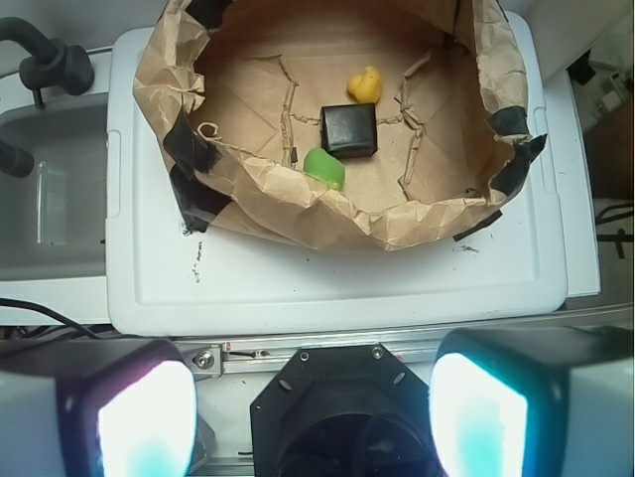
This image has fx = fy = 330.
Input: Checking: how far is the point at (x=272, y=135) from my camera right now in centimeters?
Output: 29.8
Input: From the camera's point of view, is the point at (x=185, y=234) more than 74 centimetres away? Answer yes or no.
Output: No.
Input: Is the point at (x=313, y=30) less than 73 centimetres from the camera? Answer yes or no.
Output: Yes.
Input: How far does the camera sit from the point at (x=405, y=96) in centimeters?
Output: 29.8
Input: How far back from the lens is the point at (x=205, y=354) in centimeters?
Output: 29.3
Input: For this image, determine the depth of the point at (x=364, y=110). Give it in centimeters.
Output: 28.2
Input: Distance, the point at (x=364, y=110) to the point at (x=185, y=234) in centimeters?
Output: 19.5
